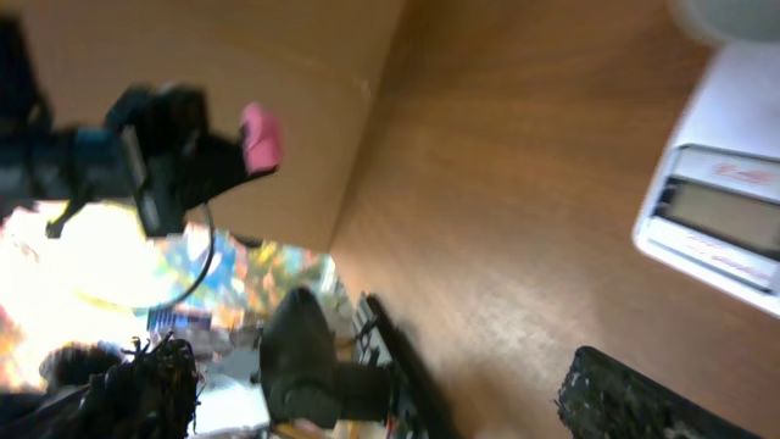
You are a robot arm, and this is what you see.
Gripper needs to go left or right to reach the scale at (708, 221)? right
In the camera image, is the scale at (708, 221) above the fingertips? yes
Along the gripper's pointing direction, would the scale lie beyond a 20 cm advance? no
